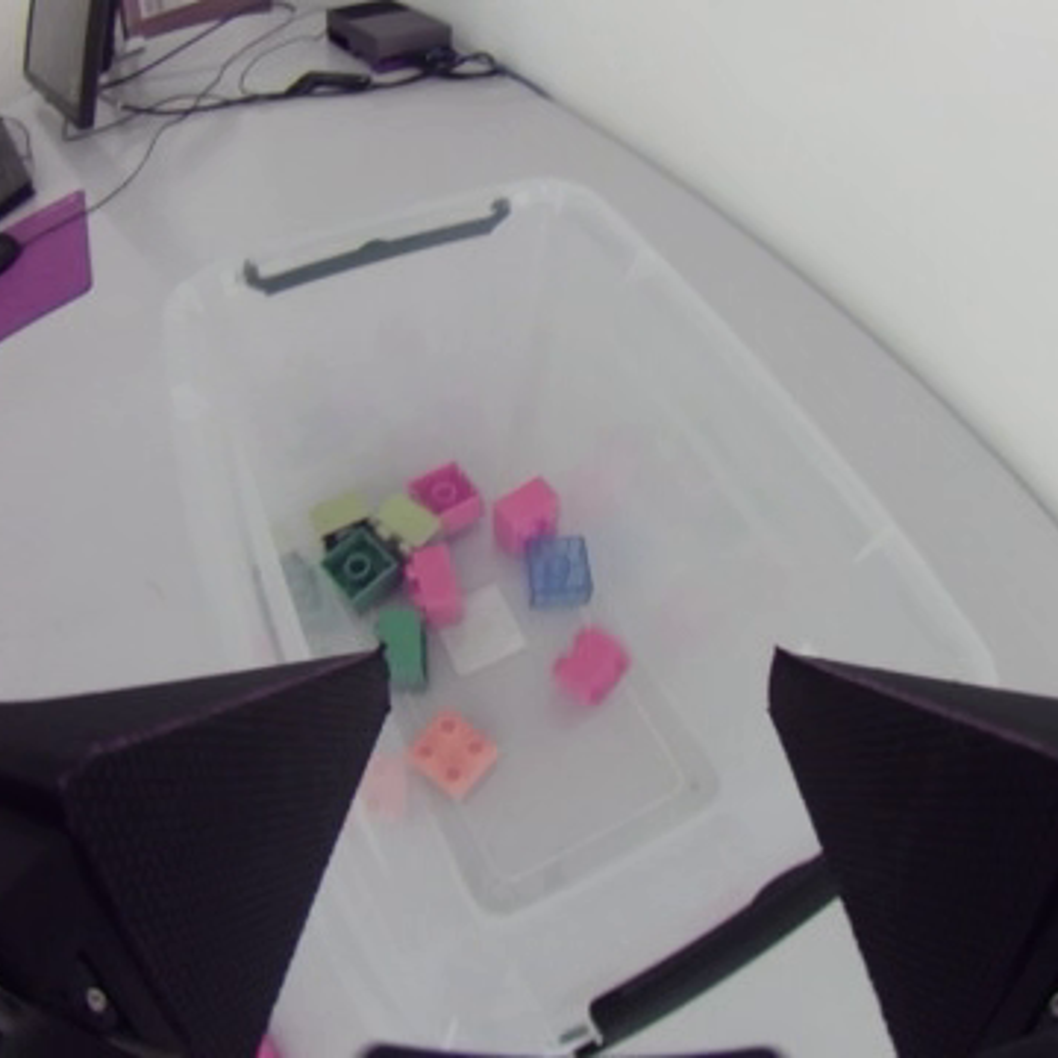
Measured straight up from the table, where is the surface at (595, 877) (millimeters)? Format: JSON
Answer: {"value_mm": 0}
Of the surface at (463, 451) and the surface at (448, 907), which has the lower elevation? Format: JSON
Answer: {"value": "surface at (448, 907)"}
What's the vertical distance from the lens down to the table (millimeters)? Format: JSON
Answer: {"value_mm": 328}
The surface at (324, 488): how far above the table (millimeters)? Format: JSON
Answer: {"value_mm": 30}
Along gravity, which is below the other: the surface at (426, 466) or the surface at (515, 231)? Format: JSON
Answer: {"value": "surface at (426, 466)"}
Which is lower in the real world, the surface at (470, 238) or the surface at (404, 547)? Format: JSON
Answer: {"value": "surface at (404, 547)"}
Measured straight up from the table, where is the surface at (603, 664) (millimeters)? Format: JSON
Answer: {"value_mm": 25}
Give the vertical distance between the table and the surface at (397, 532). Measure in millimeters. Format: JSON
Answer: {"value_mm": 33}
